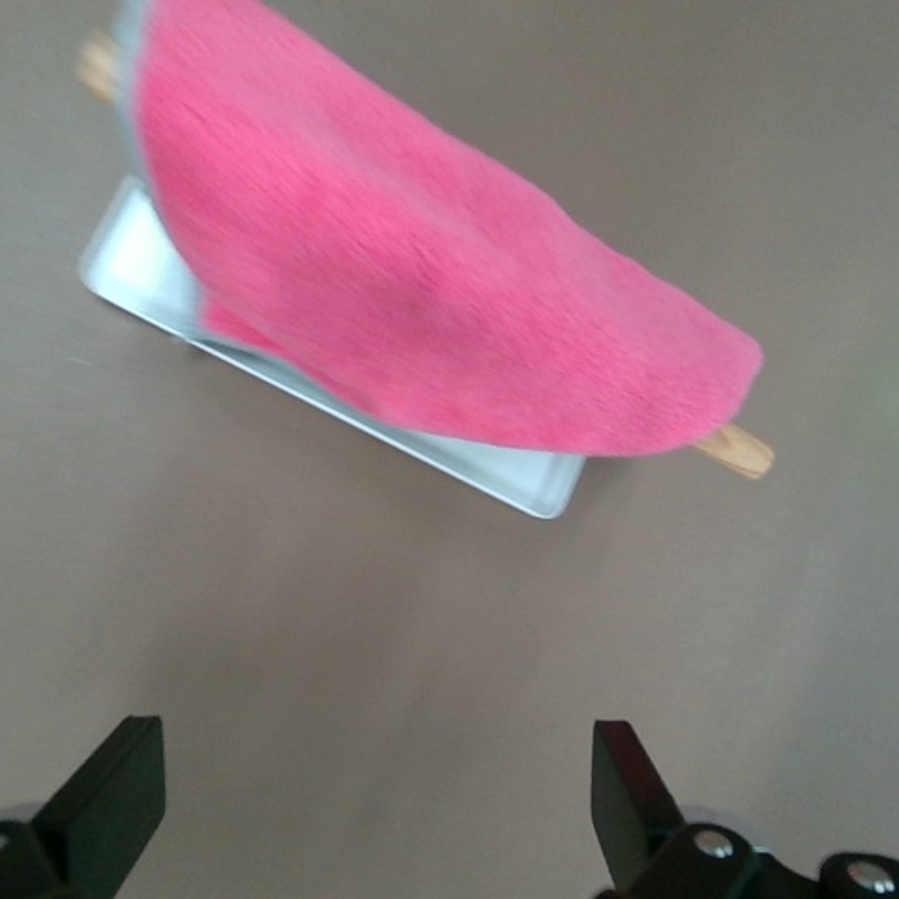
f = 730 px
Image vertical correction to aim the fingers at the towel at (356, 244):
up
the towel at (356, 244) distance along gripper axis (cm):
4.3
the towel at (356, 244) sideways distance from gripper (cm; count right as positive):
-0.9
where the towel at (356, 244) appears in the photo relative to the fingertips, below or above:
above
